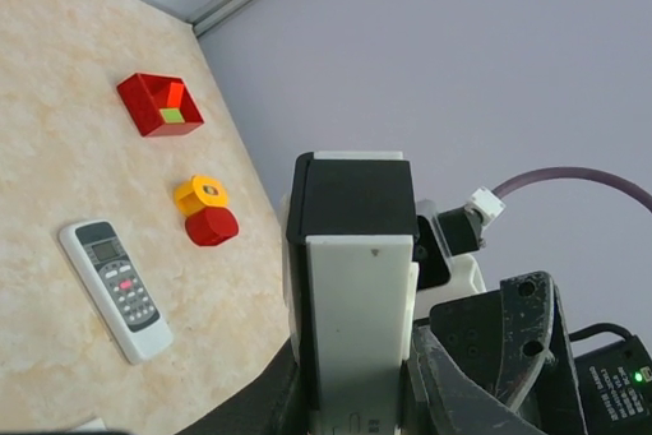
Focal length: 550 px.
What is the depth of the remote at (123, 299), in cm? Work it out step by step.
True size: about 13.3 cm
Endpoints: (79, 222), (155, 355)
Size in pixels = sqrt((155 - 79)^2 + (355 - 222)^2) = 153 px
Distance = focal length * true size / size in pixels = 550 * 13.3 / 153 = 47.8 cm
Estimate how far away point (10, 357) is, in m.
0.386
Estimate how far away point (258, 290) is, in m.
0.729
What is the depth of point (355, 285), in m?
0.097
